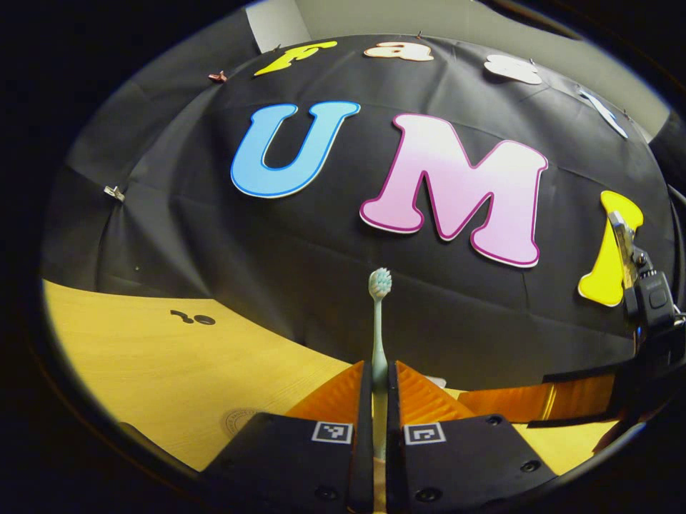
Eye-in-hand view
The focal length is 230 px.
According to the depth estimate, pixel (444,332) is 38.9 centimeters from the camera.
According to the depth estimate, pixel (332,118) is 44.8 centimeters from the camera.
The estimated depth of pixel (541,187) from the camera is 31.6 centimeters.
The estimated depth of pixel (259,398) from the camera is 25.7 centimeters.
